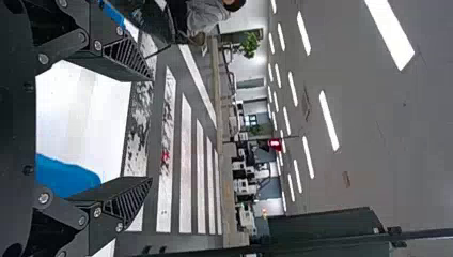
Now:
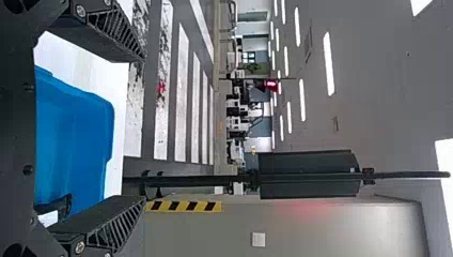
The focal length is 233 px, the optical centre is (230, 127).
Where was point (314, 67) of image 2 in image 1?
[315, 124]
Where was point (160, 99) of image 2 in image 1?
[164, 166]
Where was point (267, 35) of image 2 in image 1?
[266, 99]
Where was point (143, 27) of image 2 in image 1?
[148, 99]
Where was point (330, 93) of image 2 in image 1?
[335, 148]
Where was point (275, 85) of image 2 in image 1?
[278, 144]
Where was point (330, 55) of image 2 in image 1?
[328, 111]
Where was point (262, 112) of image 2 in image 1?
[269, 173]
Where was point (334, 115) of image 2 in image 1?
[344, 170]
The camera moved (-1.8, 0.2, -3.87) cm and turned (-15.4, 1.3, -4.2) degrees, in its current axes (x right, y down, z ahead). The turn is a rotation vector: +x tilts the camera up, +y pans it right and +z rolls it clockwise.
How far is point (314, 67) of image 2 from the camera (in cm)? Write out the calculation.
Same point in image 1: (315, 124)
Lens distortion: small
Without the rotation = (315, 124) rotated by (15.4, -1.3, 4.2) degrees = (314, 66)
Parallax in y = 66 - 67 = -1 px, too small to triangulate
Depth ≈ 560.8 cm
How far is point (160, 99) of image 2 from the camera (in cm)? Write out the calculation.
Same point in image 1: (164, 166)
Lens distortion: small
Without the rotation = (164, 166) rotated by (15.4, -1.3, 4.2) degrees = (158, 98)
Parallax in x = 158 - 160 = -2 px, too small to triangulate
Depth ≈ 291.3 cm
